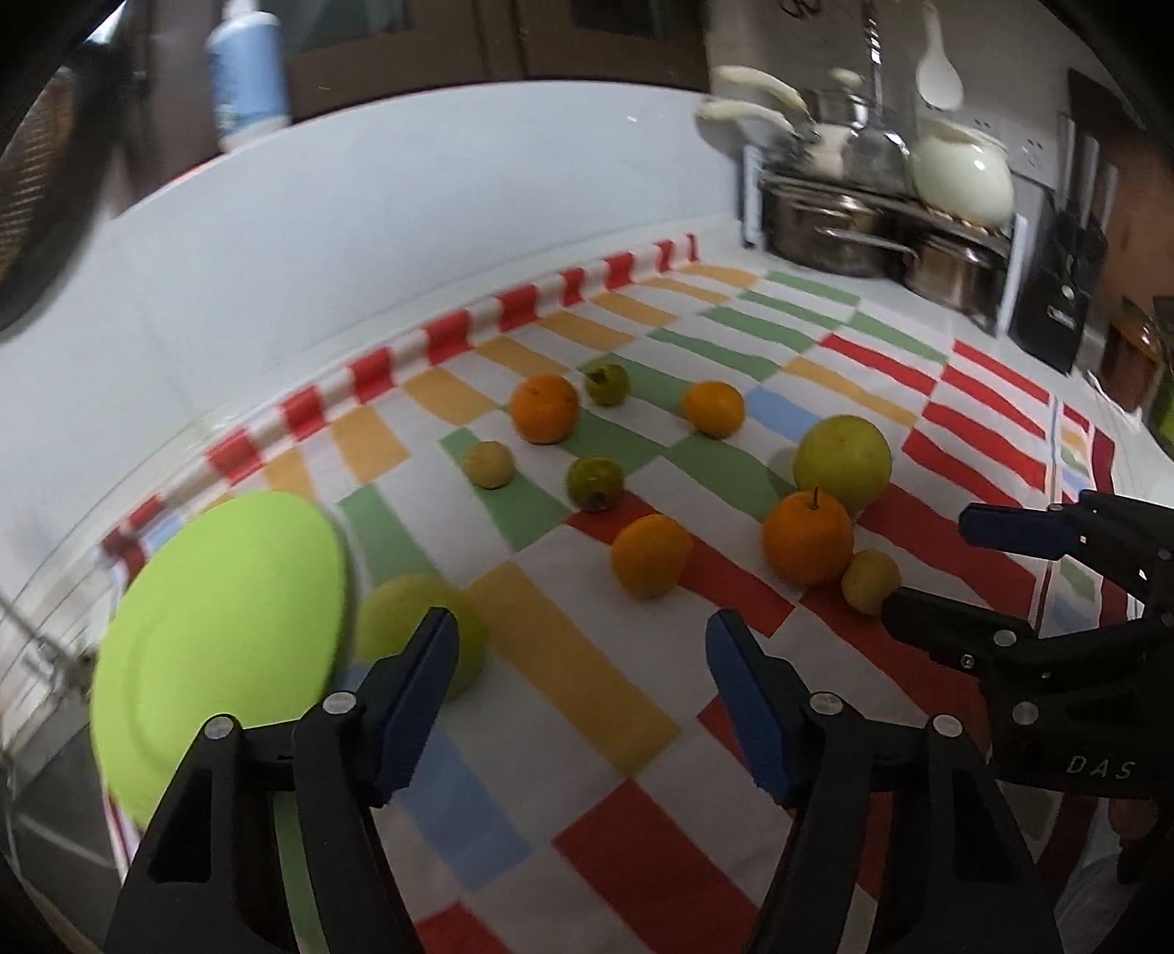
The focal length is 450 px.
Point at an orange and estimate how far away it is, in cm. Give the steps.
Pixel: (544, 405)
Edges: (509, 409), (579, 409)
Size in pixels = 579 - 509 = 70 px
True size ≈ 4.0 cm
Depth = focal length · true size / size in pixels = 450 · 4.0 / 70 = 25.7 cm
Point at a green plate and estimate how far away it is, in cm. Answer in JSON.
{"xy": [230, 621], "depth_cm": 18.9}
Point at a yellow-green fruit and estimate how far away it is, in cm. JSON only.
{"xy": [870, 581], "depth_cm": 15.3}
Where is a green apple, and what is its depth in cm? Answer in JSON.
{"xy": [845, 459], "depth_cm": 17.9}
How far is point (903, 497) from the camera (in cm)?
20.5
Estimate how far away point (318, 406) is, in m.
0.312
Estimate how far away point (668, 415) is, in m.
0.279
